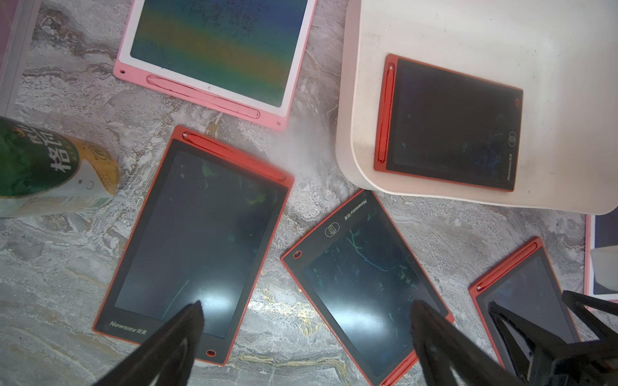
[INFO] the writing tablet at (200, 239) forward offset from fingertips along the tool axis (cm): 13.4
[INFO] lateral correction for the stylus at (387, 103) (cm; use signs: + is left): -10.5
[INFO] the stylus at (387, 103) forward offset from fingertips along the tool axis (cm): 23.5
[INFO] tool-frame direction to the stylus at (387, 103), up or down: up
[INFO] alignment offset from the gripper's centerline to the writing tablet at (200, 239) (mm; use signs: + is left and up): [120, -70]
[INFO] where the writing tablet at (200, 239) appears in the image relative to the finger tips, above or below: above
